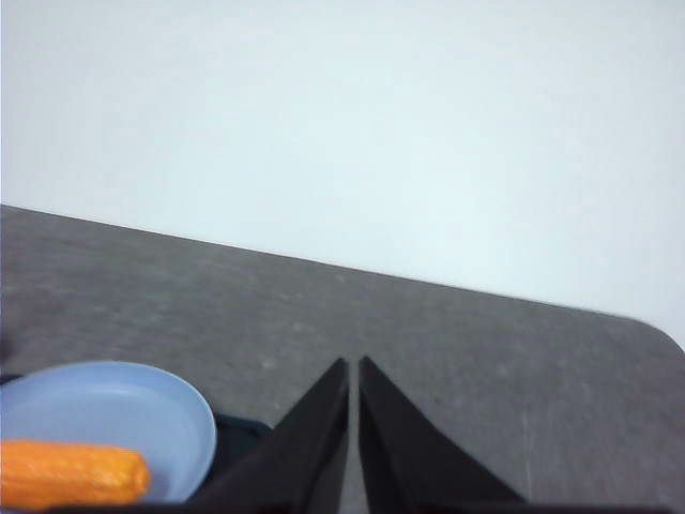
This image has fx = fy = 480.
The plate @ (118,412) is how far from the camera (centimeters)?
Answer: 42.2 centimeters or so.
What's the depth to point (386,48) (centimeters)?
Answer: The camera is 62.9 centimeters from point (386,48).
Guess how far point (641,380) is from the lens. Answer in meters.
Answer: Point (641,380) sits about 0.607 meters away.
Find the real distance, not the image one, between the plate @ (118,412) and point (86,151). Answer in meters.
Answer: Estimated: 0.466 meters.
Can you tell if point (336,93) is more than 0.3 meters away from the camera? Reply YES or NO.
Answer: YES
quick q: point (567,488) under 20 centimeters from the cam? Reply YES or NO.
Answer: NO
